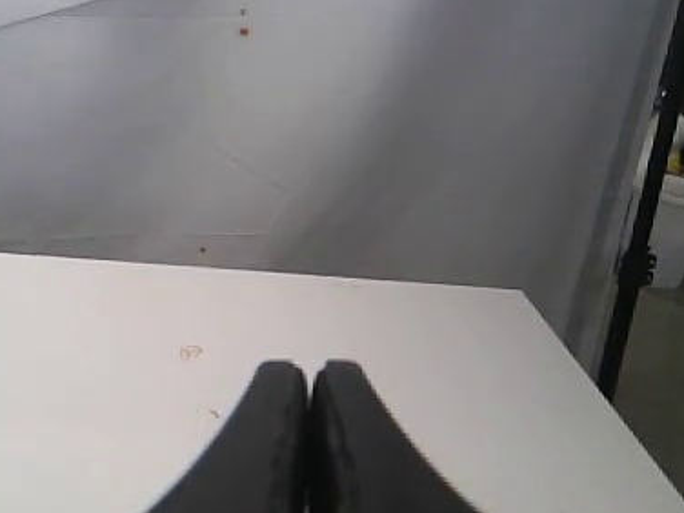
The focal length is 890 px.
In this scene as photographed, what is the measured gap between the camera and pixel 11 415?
0.501 meters

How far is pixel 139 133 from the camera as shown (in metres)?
0.984

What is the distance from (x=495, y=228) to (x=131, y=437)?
2.281 ft

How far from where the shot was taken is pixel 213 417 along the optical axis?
20.91 inches

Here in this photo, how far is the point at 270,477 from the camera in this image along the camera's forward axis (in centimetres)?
8.6

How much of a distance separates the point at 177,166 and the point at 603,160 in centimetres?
50.6

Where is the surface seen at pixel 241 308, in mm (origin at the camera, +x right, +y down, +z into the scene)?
(-75, 39, 666)

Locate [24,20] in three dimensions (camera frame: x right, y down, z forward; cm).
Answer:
(-32.8, -24.3, 90.6)

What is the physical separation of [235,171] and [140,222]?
0.410 ft

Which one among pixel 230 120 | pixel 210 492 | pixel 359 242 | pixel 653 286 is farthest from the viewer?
pixel 653 286

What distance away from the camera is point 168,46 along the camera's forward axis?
95.3cm

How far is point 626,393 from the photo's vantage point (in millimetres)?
2331

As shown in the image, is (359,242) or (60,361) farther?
(359,242)

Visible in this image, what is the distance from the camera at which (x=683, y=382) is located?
2454 mm

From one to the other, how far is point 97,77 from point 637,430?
166.7cm

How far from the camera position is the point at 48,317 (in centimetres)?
60.7

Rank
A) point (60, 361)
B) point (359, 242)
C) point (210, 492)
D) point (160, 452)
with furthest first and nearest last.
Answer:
1. point (359, 242)
2. point (60, 361)
3. point (160, 452)
4. point (210, 492)

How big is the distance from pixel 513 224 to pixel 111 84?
507 mm

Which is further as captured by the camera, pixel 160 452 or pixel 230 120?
pixel 230 120

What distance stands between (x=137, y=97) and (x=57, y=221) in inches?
6.78

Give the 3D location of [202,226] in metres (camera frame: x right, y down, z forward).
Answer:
(-0.163, -0.035, 1.043)

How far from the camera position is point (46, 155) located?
3.191 ft

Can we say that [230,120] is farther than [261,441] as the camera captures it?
Yes
